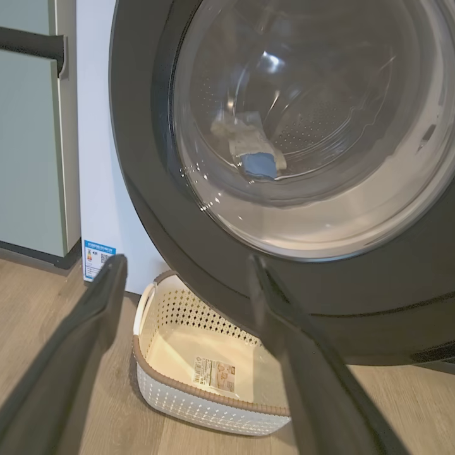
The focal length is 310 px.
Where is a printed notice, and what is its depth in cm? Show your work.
Position in the image: (213, 375)
Endpoints: (194, 369), (234, 379)
Apparent span = sqrt((234 - 194)^2 + (379 - 369)^2) = 41 px
Physical span: about 7.6 cm
Distance from the camera = focal length * physical span / apparent span = 310 * 7.6 / 41 = 57.5 cm
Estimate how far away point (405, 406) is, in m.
0.60
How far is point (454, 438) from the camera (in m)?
0.56
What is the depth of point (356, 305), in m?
0.29
